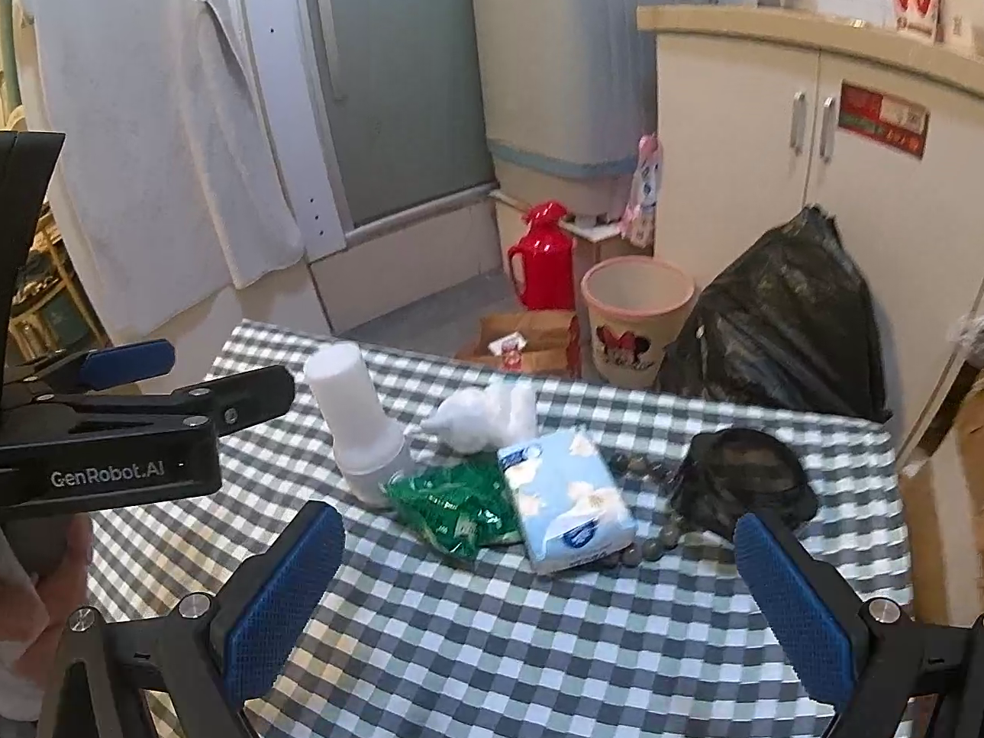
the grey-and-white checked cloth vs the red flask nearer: The grey-and-white checked cloth
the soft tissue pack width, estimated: 51 millimetres
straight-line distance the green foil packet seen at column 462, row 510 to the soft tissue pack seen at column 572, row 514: 56 millimetres
